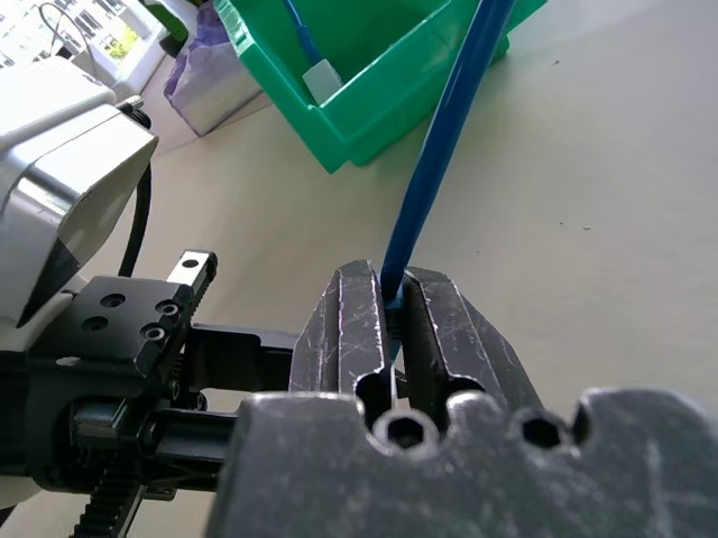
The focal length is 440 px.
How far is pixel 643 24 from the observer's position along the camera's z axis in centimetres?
18.1

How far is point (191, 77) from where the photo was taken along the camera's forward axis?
1.183 feet

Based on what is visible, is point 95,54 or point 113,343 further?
point 95,54

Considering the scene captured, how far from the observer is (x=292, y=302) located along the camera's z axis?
8.51 inches

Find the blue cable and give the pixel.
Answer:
(444, 146)

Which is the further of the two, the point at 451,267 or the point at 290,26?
the point at 290,26

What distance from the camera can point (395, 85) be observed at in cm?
21.5

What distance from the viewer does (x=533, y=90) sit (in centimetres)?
19.8

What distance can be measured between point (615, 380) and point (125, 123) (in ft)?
0.458

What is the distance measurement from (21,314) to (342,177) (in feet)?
0.588

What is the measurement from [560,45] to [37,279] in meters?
0.223

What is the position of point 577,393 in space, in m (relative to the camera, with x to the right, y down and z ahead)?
(0.064, 0.035, 0.125)

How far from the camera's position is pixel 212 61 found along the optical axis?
353mm

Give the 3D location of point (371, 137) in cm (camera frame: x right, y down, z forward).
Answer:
(1.0, -6.8, 22.6)

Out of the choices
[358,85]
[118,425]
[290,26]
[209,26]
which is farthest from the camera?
[209,26]

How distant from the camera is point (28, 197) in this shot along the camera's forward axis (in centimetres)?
7.7

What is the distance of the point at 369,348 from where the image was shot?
67 mm
